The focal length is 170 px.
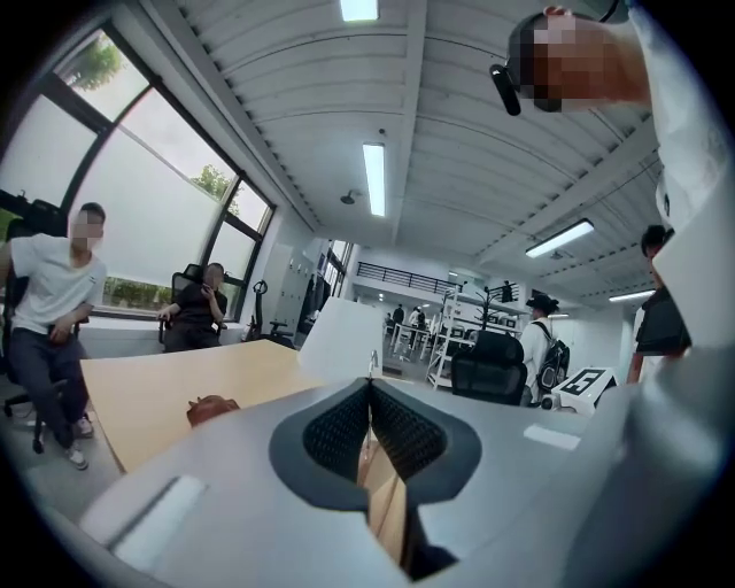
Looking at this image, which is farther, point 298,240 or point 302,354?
point 298,240

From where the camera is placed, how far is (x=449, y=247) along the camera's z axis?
11.397 ft

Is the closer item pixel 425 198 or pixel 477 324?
pixel 425 198

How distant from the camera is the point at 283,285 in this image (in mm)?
2536

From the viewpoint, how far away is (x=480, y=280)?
4580 mm

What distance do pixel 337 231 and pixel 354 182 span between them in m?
1.705

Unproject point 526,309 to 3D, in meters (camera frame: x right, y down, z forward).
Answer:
(3.653, 0.364, 3.089)

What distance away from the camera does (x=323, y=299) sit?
167.71 inches

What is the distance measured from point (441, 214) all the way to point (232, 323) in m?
3.800

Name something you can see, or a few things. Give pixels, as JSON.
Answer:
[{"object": "hook", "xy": [373, 363]}]

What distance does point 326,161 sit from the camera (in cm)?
194.3

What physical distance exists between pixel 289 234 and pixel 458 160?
9.684ft

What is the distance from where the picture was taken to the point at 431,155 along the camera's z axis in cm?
151.7

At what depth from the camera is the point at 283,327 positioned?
7.603 ft

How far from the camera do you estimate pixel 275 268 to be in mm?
2561

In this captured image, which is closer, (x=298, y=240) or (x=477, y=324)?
(x=477, y=324)

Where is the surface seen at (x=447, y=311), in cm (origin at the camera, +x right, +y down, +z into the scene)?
(161.1, 36.2, 322.7)

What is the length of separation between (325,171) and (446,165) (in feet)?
5.322
